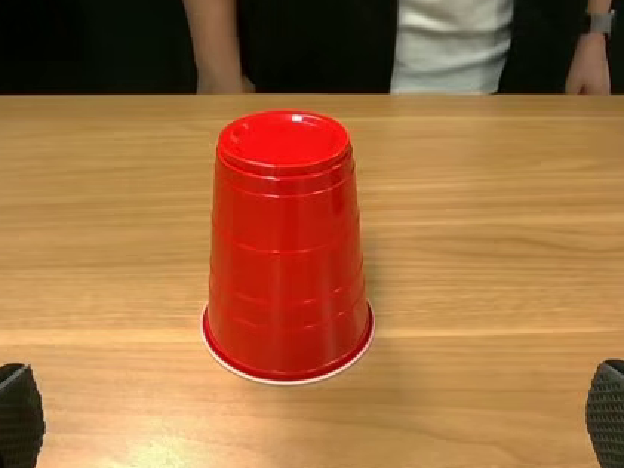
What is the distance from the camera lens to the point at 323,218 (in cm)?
26.0

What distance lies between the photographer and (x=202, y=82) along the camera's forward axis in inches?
25.38

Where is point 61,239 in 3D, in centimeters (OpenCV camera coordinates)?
(-16.9, 0.3, 38.9)

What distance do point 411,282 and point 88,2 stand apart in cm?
47.3

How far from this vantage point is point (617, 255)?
384 mm

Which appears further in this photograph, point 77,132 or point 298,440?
point 77,132

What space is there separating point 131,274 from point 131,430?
0.114 m

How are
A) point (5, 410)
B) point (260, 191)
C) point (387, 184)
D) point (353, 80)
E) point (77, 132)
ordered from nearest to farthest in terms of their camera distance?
1. point (5, 410)
2. point (260, 191)
3. point (387, 184)
4. point (77, 132)
5. point (353, 80)

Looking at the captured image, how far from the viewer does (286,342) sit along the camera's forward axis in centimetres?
28.5

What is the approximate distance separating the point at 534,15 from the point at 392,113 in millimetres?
198

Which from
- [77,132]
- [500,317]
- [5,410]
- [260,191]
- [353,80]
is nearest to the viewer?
[5,410]

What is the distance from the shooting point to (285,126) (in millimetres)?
276

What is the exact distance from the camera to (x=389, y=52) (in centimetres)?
62.8

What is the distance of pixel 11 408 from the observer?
2.95 inches

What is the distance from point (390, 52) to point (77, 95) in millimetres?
336

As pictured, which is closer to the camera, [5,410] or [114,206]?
[5,410]

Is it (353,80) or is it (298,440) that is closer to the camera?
(298,440)

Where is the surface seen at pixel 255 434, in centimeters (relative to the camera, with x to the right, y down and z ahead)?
(-2.6, 9.1, 26.9)

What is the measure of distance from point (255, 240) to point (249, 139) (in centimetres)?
4.6

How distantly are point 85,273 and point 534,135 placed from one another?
403 millimetres

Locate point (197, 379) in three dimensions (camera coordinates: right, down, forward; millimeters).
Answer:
(-57, 73, 294)

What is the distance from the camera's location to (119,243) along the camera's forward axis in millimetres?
385

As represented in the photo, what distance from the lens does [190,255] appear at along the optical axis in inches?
14.87
